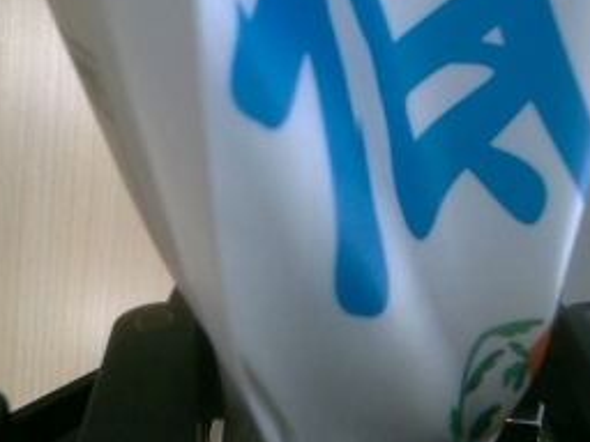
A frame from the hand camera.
What distance is the point at (526, 357) from the camera at? Use a full sentence.
Answer:
Relative to the camera, the point at (526, 357) sits at a depth of 71 mm.
how much deeper in the frame is the point at (1, 222) than the soft pouch @ (392, 157)
Use a full sentence.
Answer:
Seen from the camera, the point at (1, 222) lies further off than the soft pouch @ (392, 157) by about 142 mm.
Find the distance between the point at (21, 252) and the camera. Use a full sentence.
Answer:
Relative to the camera, the point at (21, 252) sits at a depth of 218 mm.
Estimate how far from the lens the point at (323, 275) is. Use a full sentence.
Answer:
The distance from the camera to the point at (323, 275) is 64 mm.
Is the point at (33, 33) less than 400 mm out from the lens? Return a boolean.
Answer:
True
If I'm looking through this camera, how far away is the point at (35, 63)? Use a full sentence.
Answer:
Relative to the camera, the point at (35, 63) sits at a depth of 209 mm.
